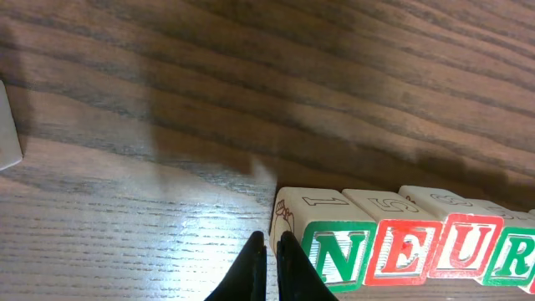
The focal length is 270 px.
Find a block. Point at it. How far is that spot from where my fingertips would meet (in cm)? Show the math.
Where the fingertips would meet: at (266, 246), depth: about 9.5 cm
Block: at (333, 228), depth: about 9.4 cm
Forward = object depth - fingertip depth = 9.4 - 9.5 = -0.1 cm
Right of the fingertips: about 2.3 cm
Down from the fingertips: about -0.7 cm
Total distance = sqrt(forward^2 + right^2 + down^2) = sqrt((-0.1)^2 + 2.3^2 + (-0.7)^2) = 2.4 cm
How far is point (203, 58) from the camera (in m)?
0.10
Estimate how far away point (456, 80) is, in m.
0.12
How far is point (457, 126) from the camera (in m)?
0.13
